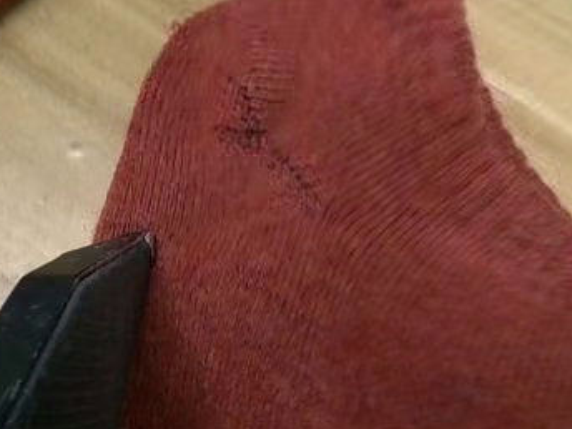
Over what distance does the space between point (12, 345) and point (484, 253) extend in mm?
71

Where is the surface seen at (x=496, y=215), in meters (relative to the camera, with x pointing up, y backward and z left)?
(0.000, -0.115, -0.038)

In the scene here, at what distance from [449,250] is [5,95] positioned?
87 millimetres

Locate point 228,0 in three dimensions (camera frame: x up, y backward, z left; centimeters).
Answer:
(4.5, -13.5, 1.2)

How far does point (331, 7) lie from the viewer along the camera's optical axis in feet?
0.439

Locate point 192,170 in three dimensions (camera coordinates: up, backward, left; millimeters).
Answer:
(8, -118, 17)

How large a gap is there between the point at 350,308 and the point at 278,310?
0.42 inches

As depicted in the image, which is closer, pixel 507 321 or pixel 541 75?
pixel 507 321

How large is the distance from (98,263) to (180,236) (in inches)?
1.09

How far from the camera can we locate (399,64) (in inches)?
4.97

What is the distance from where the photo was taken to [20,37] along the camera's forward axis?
129 mm

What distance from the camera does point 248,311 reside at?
0.321 feet

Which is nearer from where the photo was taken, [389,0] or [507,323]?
[507,323]

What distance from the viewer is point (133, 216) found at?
0.117 m

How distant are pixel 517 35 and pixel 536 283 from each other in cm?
6.5

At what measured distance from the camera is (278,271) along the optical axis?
100 millimetres

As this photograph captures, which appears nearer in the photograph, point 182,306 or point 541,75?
point 182,306

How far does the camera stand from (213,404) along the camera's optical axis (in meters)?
0.094

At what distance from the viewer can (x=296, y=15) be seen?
132 mm

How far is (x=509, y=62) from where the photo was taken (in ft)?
0.445

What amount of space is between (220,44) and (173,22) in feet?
0.040
